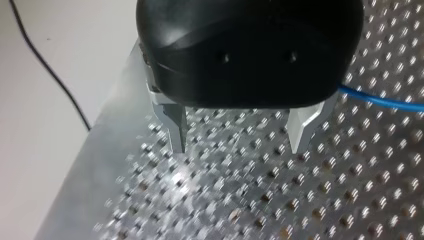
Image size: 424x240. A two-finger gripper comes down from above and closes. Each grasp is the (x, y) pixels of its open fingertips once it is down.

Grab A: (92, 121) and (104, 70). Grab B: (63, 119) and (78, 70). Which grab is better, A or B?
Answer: B

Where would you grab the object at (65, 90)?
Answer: [[43, 76], [58, 62]]

